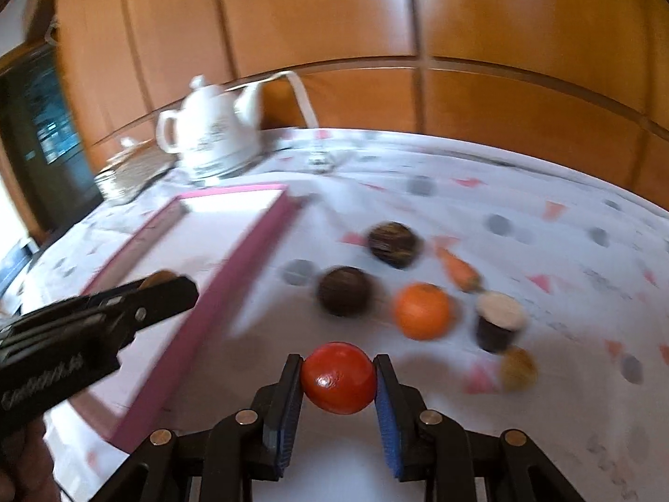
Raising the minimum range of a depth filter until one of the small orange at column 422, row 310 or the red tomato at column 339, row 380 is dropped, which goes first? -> The red tomato.
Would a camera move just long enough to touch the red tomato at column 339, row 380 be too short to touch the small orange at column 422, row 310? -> Yes.
